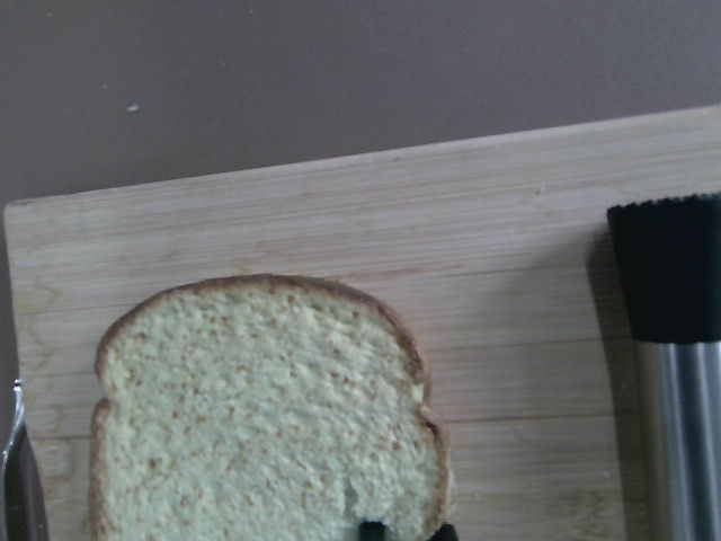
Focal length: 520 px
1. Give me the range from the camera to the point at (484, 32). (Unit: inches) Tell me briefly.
From the viewpoint of this photo, the point at (484, 32) is 7 in away.
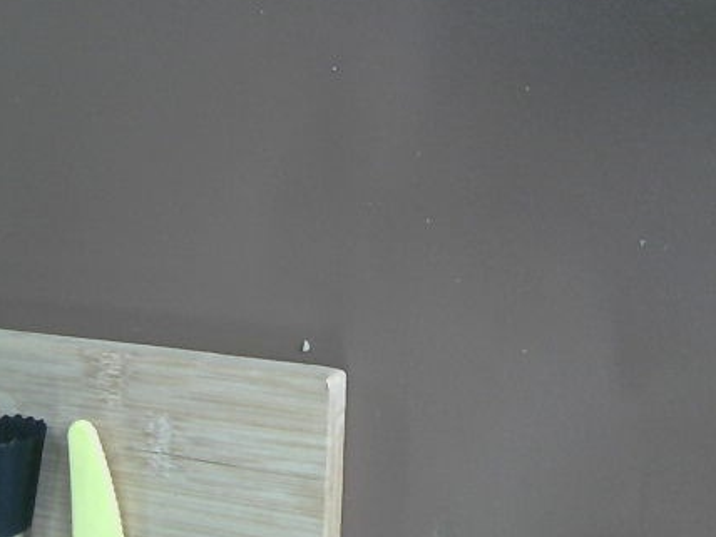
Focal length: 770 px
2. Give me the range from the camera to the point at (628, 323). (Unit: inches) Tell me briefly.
From the viewpoint of this photo, the point at (628, 323) is 10 in away.
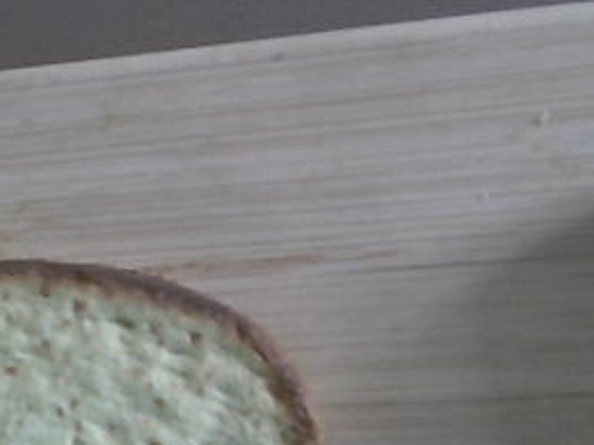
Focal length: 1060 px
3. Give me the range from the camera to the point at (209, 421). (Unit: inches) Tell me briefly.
From the viewpoint of this photo, the point at (209, 421) is 7 in away.
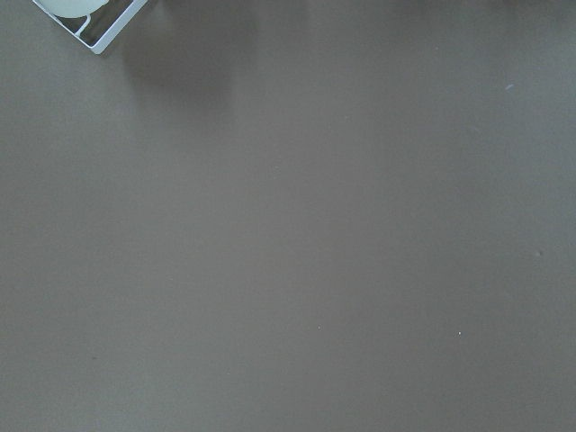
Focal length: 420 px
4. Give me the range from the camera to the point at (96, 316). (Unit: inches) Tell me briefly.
From the viewpoint of this photo, the point at (96, 316) is 17 in away.
